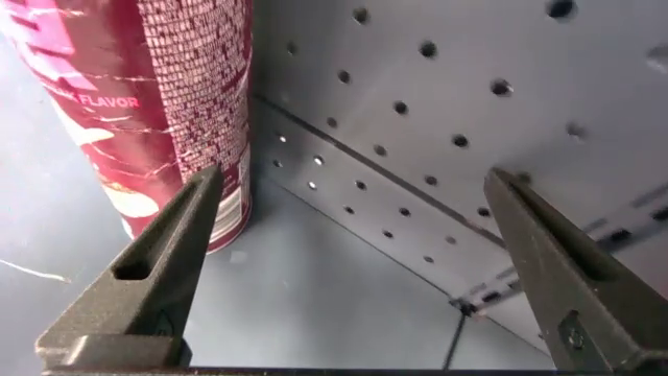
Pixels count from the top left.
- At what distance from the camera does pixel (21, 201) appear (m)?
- 0.186 m
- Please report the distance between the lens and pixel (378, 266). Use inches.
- 7.8 in
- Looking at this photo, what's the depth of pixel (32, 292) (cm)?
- 16.4 cm
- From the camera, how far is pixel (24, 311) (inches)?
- 6.2 in
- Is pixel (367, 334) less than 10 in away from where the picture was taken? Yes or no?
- yes
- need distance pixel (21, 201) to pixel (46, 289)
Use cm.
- 5.7 cm
